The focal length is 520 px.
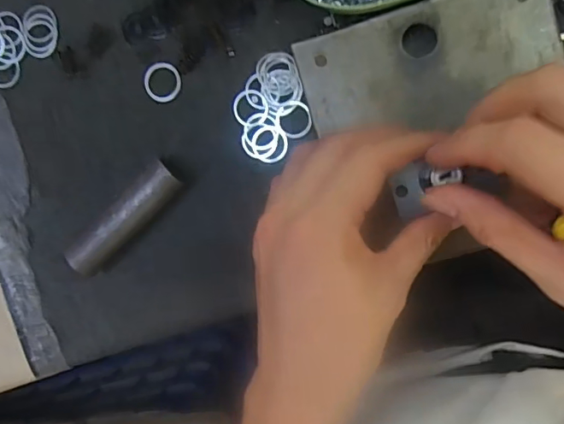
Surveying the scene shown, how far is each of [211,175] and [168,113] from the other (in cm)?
5.2

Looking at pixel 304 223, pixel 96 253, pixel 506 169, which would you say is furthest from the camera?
pixel 96 253

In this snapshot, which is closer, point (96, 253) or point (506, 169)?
point (506, 169)

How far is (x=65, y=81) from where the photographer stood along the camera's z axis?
35.9cm

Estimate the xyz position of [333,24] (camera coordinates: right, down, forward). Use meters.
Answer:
(0.033, -0.119, 0.328)

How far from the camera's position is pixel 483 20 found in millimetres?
299

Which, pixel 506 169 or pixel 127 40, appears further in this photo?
pixel 127 40

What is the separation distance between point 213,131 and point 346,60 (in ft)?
0.32

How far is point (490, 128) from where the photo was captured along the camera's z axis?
21.4cm

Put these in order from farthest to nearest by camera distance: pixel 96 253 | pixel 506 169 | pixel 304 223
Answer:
pixel 96 253 → pixel 304 223 → pixel 506 169

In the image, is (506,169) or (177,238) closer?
(506,169)

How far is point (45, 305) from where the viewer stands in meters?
0.37

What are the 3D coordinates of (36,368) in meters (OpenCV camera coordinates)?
(-0.179, 0.114, 0.378)

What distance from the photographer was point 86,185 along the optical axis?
361 millimetres

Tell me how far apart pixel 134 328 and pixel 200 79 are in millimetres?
181

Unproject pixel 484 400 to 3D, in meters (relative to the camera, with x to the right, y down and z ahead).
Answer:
(0.140, 0.130, 0.358)

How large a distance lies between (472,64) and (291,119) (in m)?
0.11

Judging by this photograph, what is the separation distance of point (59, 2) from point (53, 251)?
17.3 cm

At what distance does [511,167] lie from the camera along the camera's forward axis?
20.5 centimetres

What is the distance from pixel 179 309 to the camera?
36.6 centimetres

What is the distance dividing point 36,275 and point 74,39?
16.8 cm

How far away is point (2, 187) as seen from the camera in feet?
1.23

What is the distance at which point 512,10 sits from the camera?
296mm
